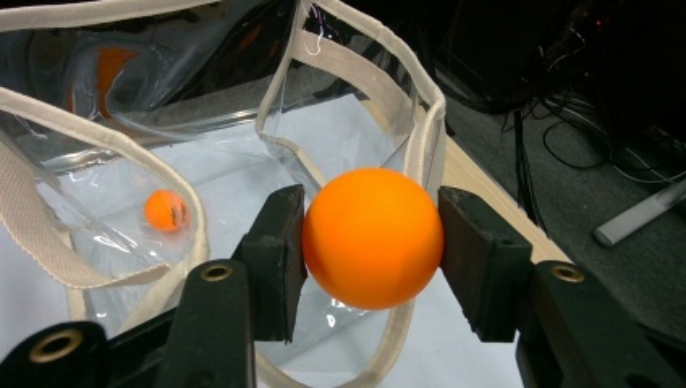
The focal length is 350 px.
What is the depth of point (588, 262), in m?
1.137
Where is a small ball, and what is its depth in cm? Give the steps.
Location: (165, 210)
Edges: (149, 196), (181, 228)
Span in pixels = sqrt((181 - 149)^2 + (228 - 196)^2) = 45 px
True span: about 4.1 cm
Depth = focal length * true span / span in pixels = 350 * 4.1 / 45 = 31.9 cm
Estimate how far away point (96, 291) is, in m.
0.292
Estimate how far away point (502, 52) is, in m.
1.398
